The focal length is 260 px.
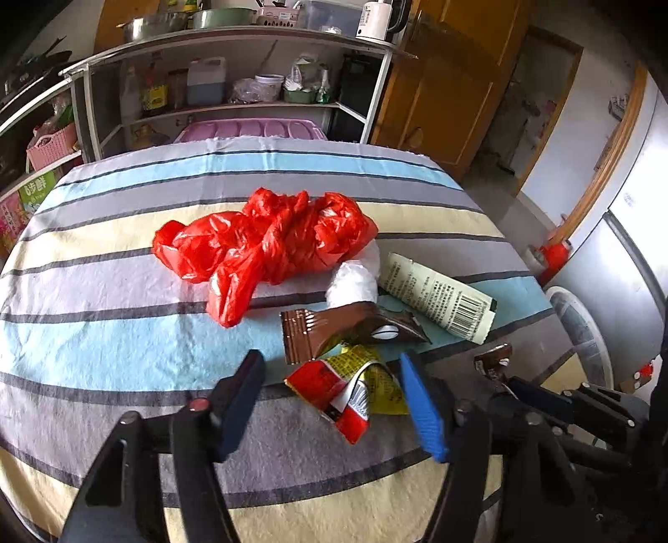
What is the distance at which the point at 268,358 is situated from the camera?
12.4 centimetres

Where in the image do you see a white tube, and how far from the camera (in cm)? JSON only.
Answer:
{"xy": [439, 297], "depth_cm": 15.1}

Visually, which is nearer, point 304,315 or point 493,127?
point 304,315

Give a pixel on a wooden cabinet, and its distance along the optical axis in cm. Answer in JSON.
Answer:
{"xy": [439, 92], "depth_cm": 87.4}

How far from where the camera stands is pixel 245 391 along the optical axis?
0.281 feet

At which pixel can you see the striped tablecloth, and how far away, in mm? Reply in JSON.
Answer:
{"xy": [125, 293], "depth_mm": 124}

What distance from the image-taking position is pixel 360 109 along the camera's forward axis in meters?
0.925

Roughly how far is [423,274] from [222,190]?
0.178 m

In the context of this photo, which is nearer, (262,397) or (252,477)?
(252,477)

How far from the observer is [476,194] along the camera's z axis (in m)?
1.613

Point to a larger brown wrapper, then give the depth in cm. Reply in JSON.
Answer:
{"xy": [347, 330], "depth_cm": 11.2}

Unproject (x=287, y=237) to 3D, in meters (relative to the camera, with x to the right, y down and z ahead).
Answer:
(-0.021, -0.024, 0.123)

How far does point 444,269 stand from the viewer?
0.193m

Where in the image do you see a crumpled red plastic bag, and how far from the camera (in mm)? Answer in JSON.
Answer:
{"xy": [267, 242], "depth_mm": 119}

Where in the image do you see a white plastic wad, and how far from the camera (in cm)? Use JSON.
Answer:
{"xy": [355, 280], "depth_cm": 13.3}

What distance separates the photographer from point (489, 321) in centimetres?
13.9

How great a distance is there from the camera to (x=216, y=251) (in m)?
0.120

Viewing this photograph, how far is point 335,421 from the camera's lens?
0.093 metres

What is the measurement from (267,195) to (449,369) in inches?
5.57

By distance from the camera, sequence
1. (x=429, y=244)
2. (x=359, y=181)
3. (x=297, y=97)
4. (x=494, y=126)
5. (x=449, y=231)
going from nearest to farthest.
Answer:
(x=429, y=244), (x=449, y=231), (x=359, y=181), (x=297, y=97), (x=494, y=126)

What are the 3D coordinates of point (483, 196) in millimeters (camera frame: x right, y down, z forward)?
(1184, -706, 1649)

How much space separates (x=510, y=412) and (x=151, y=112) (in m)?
1.240

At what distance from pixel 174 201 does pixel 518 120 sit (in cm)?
387.7
